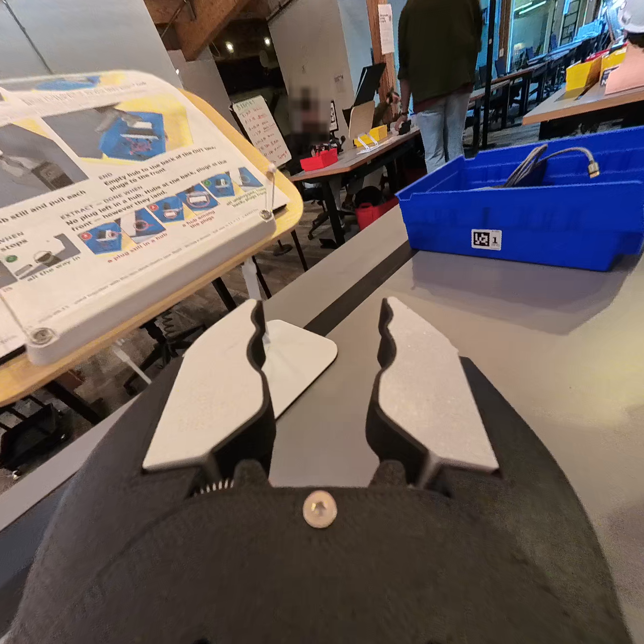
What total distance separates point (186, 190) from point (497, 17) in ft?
25.755

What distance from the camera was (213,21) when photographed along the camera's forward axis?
15.700 feet

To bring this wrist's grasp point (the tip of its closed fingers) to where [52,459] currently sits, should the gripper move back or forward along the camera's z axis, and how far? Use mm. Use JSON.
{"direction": "forward", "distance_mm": 202}

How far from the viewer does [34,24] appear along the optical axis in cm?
271.2

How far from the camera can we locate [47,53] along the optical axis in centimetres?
280.9

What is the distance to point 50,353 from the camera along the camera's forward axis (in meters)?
0.172

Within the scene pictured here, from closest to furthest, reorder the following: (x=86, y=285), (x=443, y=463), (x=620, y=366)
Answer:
(x=443, y=463) < (x=86, y=285) < (x=620, y=366)

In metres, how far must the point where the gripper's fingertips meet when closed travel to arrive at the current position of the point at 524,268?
0.357

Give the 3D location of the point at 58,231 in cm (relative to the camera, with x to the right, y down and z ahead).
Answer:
(-20.5, -7.0, 21.1)

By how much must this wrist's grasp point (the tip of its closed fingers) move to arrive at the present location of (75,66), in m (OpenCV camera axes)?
(-2.703, -2.795, 2.822)

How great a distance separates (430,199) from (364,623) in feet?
1.508

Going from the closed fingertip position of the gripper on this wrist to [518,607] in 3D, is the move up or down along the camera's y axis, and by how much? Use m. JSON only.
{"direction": "down", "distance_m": 0.051}

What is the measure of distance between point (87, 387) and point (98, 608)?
265.7cm

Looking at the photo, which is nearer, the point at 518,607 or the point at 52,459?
the point at 518,607

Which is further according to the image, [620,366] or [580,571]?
[620,366]

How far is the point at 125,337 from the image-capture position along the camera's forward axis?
253.8 cm

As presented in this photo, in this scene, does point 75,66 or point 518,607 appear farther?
point 75,66

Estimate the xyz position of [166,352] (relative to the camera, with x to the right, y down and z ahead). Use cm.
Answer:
(-99.2, 19.4, 172.9)

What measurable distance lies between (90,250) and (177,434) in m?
0.222

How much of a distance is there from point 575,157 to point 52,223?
2.146 feet

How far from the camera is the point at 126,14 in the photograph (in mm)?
3145

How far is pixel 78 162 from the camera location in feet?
0.780

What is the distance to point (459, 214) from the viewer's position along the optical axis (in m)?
0.391

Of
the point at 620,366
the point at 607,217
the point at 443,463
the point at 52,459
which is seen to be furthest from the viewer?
the point at 52,459

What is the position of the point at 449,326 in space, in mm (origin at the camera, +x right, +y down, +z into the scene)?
(152, 5, 322)

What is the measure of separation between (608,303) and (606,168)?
0.872 feet

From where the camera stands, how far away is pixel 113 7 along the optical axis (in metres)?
3.057
